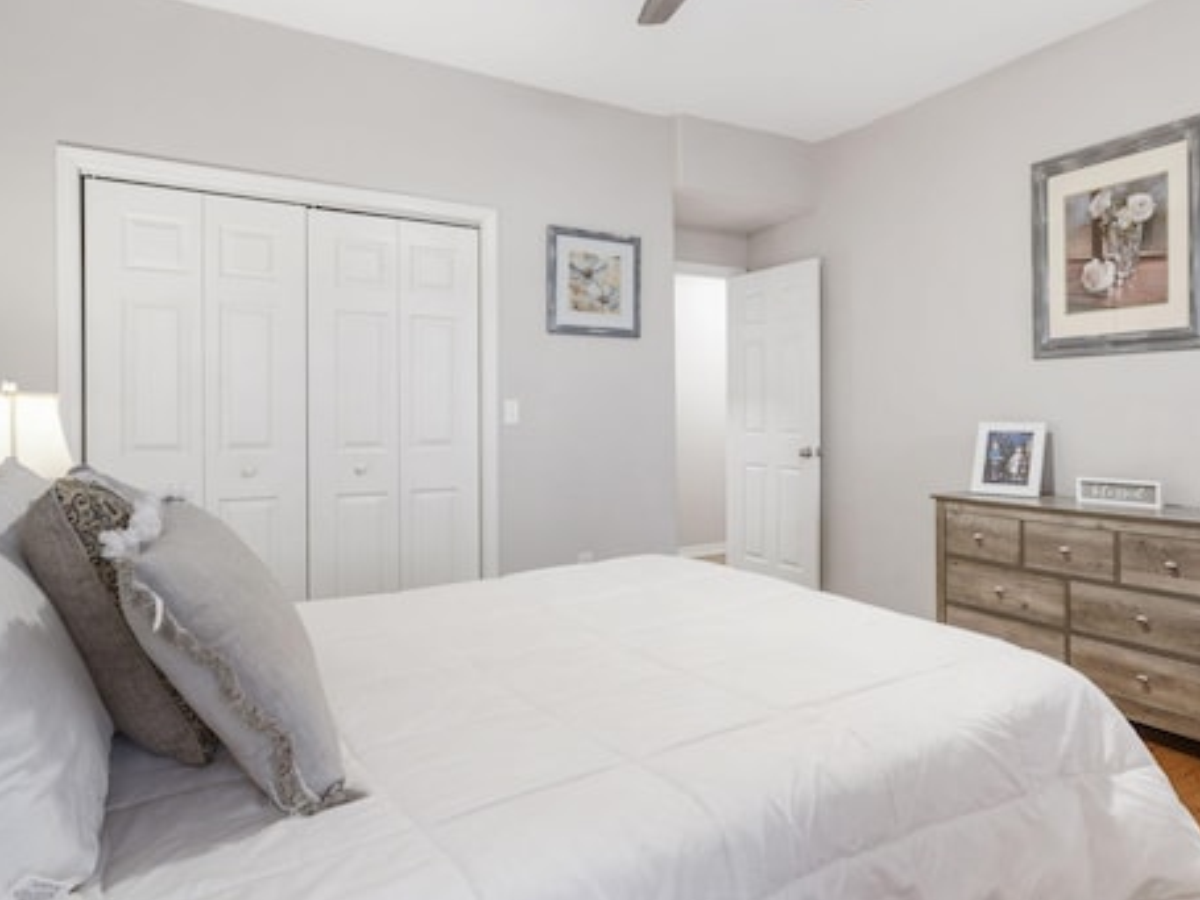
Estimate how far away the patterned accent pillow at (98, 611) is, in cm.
108.6
